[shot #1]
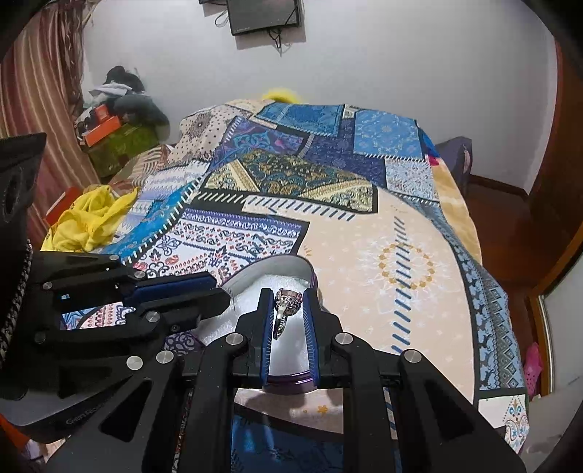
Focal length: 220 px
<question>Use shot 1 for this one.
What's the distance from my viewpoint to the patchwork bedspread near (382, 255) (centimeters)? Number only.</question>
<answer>19.3</answer>
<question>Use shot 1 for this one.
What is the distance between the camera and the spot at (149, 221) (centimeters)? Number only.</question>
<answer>27.7</answer>
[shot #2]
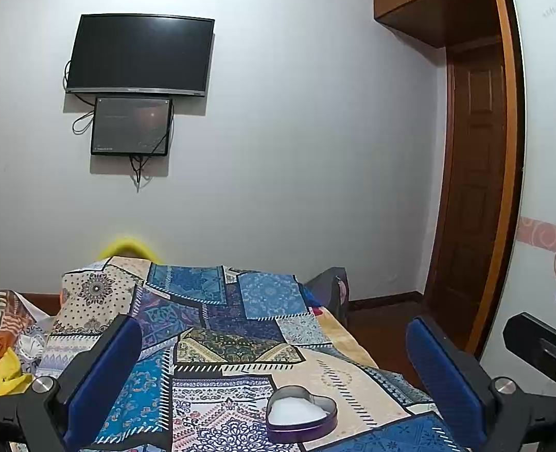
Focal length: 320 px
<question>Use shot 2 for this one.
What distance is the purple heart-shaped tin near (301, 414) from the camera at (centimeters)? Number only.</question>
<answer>38.8</answer>
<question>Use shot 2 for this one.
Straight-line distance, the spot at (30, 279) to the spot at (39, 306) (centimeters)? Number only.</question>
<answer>70.2</answer>
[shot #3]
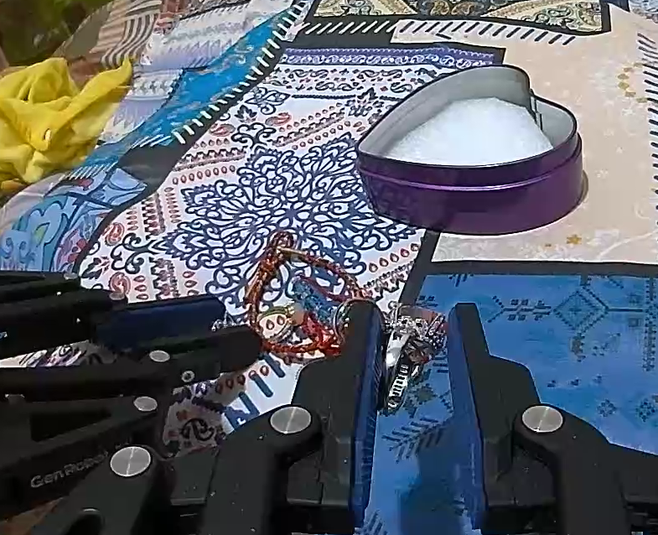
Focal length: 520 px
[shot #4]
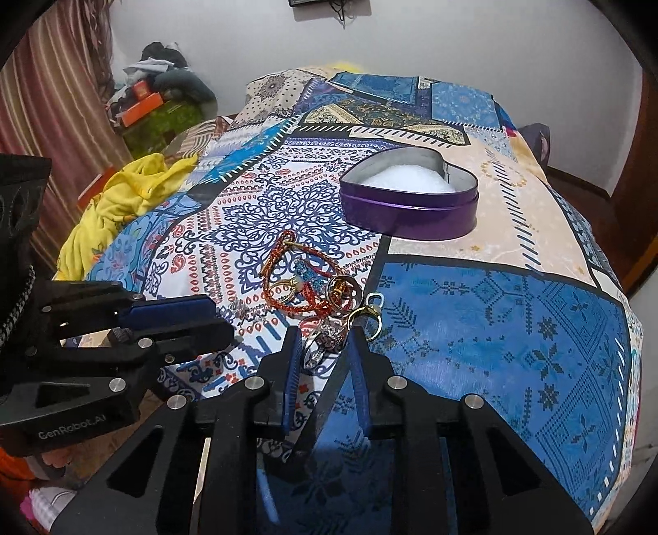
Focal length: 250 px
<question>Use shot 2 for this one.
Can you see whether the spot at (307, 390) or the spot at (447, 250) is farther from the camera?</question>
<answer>spot at (447, 250)</answer>
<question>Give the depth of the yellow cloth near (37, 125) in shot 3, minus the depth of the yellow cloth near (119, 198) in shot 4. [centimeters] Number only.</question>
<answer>14.9</answer>
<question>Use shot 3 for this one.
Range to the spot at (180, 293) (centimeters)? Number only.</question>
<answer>23.7</answer>
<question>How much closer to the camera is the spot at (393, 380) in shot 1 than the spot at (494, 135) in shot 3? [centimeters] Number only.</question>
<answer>17.4</answer>
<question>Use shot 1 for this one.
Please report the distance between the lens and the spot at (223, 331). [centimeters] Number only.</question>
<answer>14.1</answer>
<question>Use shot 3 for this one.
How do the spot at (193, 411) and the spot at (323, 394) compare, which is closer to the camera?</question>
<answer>spot at (323, 394)</answer>
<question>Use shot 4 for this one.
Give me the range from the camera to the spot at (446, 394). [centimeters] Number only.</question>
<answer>9.3</answer>
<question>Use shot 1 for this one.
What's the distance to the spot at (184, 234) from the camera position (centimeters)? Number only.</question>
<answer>26.4</answer>
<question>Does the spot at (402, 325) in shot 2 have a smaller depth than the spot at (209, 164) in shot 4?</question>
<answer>No</answer>
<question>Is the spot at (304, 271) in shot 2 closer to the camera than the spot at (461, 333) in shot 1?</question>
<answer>No</answer>
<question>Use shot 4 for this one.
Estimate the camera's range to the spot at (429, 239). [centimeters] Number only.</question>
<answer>15.9</answer>
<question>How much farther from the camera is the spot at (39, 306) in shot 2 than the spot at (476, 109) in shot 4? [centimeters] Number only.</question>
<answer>37.9</answer>
